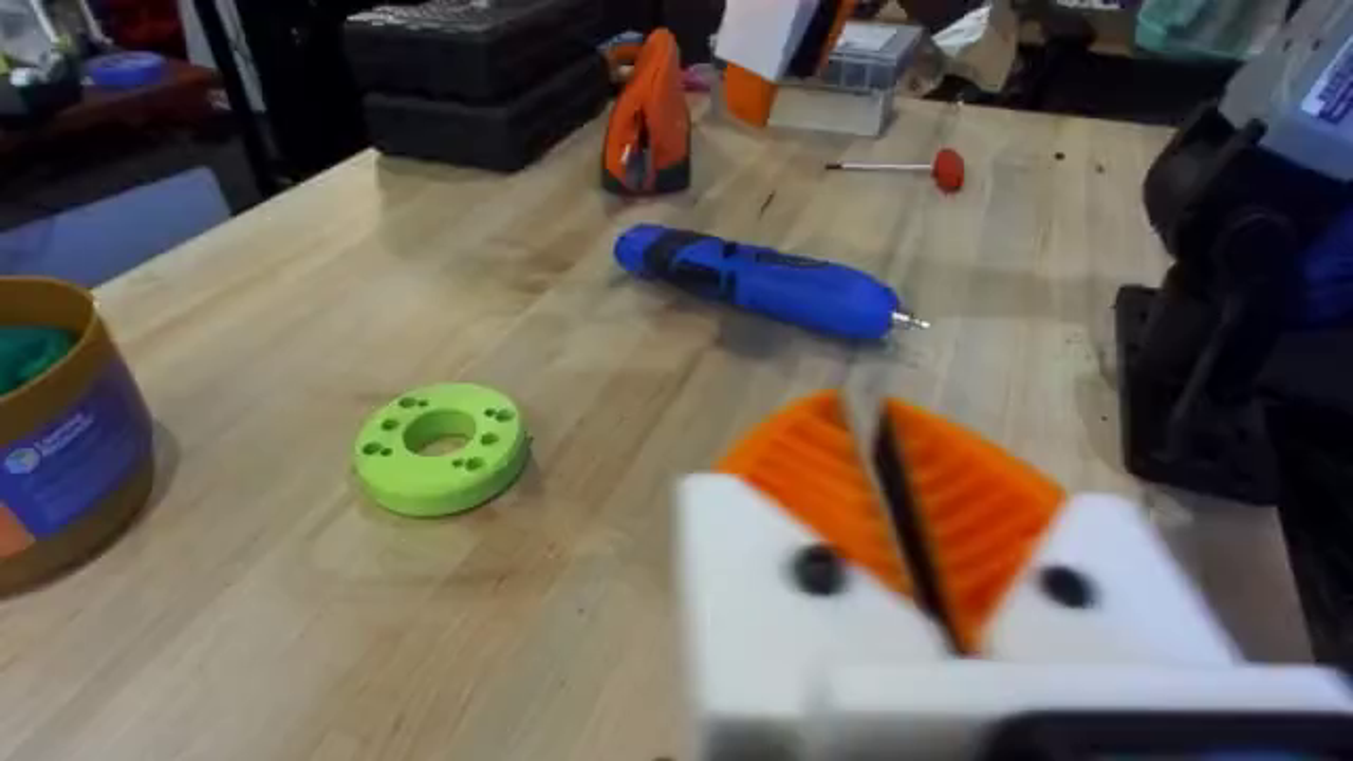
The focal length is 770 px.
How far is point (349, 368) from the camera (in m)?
0.485
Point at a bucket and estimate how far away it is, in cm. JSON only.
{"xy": [53, 453], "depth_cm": 32.9}
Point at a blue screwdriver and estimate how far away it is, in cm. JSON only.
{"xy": [762, 280], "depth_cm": 50.2}
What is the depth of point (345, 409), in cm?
45.4
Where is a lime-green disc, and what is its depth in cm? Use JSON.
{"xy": [440, 447], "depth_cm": 42.2}
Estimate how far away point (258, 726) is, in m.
0.300
